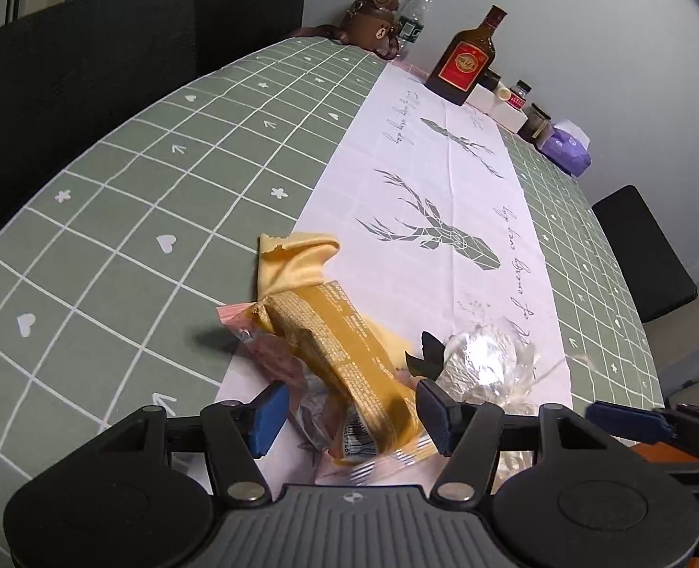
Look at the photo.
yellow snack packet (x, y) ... (331, 346)
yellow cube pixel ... can't see any yellow cube
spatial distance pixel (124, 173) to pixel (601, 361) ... 528 mm
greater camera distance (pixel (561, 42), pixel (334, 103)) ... pixel (561, 42)
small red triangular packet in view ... no
